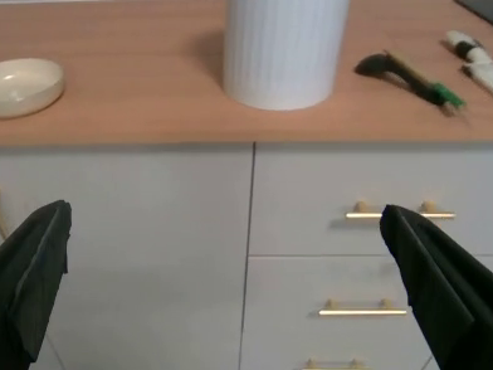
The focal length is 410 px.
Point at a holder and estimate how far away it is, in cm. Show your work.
Pixel: (286, 57)
Edges: (224, 55), (338, 55)
Size in pixels = 338 - 224 = 114 px
True size: about 13.1 cm
Depth = focal length * true size / size in pixels = 410 * 13.1 / 114 = 47.1 cm
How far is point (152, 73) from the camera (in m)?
0.57
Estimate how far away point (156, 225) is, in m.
0.58
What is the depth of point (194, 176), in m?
0.52
